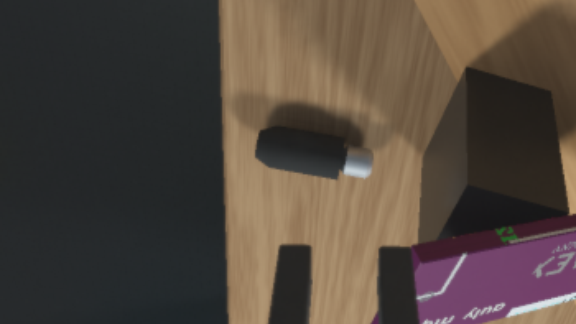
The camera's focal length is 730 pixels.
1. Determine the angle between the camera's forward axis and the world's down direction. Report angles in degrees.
45
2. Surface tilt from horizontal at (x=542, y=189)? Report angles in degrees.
90
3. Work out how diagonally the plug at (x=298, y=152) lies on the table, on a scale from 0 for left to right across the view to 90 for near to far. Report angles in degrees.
5
